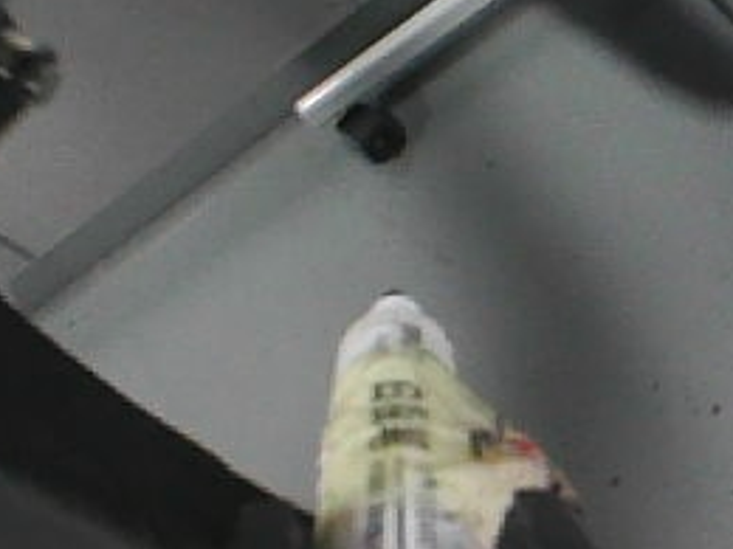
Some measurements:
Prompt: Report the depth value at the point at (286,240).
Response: It's about 1.44m away.

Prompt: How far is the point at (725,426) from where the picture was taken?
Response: 1.16m, roughly.

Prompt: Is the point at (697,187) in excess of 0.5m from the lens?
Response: Yes.

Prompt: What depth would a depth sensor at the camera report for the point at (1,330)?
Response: It's about 0.18m away.

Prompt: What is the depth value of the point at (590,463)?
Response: Its depth is about 1.20m.

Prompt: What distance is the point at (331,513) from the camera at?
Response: Roughly 0.11m.

